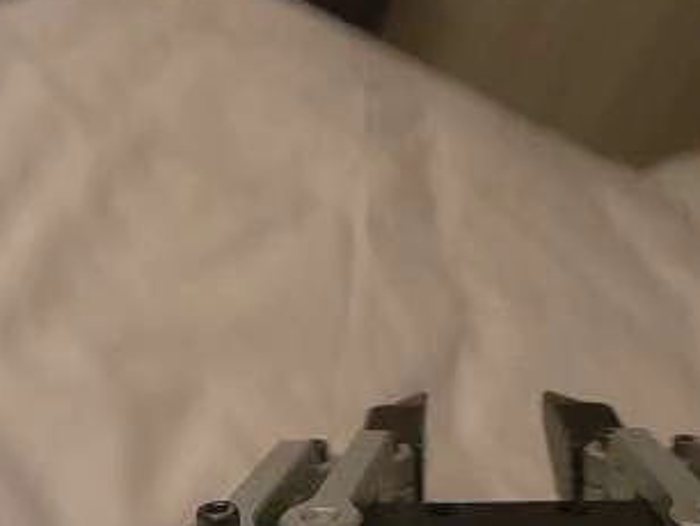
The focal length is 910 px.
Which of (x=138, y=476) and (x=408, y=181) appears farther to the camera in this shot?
(x=408, y=181)

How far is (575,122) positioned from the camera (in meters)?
3.60

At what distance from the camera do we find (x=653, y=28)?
3454 mm

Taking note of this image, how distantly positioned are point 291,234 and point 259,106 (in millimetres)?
304

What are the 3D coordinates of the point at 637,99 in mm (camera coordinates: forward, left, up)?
(3566, -1173, 668)

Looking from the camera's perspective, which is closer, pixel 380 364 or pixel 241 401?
pixel 241 401

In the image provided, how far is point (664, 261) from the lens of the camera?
1.03 m

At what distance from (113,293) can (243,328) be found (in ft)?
0.23

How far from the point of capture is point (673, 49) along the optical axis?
3.49 metres

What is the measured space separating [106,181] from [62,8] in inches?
18.48

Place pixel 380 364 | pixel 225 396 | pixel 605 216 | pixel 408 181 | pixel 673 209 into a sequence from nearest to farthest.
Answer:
pixel 225 396 → pixel 380 364 → pixel 408 181 → pixel 605 216 → pixel 673 209

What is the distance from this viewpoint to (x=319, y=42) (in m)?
1.33

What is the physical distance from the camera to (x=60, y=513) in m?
0.33

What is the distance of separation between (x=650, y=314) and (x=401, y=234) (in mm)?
272

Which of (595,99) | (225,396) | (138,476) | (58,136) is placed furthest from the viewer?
(595,99)

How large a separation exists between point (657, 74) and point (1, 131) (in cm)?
334.5

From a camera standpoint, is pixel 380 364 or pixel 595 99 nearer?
pixel 380 364

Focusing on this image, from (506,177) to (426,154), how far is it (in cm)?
12.2

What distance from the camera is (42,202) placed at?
1.758ft

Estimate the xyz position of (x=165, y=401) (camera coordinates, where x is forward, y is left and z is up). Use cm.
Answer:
(40.8, 7.9, -6.0)

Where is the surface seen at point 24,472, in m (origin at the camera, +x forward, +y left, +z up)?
(0.339, 0.116, -0.075)

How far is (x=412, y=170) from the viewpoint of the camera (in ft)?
3.05

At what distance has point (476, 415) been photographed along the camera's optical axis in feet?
1.81
